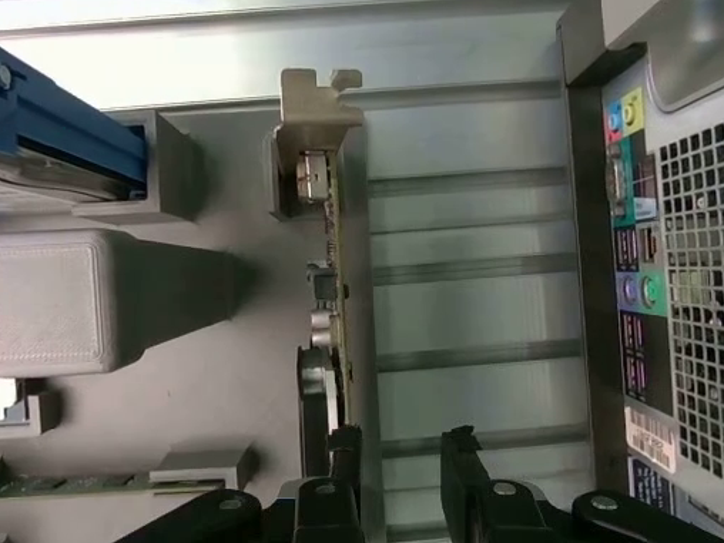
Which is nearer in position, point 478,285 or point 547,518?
point 547,518

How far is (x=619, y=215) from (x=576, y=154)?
0.032m

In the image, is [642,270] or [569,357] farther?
[569,357]

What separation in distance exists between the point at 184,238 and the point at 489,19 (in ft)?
0.555

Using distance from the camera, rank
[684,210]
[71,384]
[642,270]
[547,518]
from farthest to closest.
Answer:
[71,384] > [642,270] > [684,210] > [547,518]

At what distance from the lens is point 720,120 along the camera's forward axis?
163 millimetres

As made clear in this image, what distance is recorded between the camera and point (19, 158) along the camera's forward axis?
5.73 inches

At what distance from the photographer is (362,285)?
0.250m

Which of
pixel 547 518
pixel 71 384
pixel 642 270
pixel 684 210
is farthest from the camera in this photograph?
pixel 71 384

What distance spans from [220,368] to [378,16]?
17.4cm

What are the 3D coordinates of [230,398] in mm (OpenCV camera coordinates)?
(-58, 56, 250)

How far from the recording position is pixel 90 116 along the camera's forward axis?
17.1 cm

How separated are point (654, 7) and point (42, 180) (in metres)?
0.192

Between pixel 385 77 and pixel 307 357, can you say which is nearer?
pixel 307 357

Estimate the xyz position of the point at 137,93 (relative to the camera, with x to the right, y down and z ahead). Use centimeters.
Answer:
(-10.2, -8.1, 25.6)

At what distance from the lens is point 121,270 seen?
114 mm

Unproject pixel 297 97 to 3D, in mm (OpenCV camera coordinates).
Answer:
(-15, -40, 128)

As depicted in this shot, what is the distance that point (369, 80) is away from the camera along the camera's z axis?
255mm

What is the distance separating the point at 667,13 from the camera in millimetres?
171

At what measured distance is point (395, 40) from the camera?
255mm

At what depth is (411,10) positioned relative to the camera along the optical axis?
25.4 cm

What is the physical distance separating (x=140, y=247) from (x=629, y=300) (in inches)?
7.44

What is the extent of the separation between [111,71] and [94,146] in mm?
101
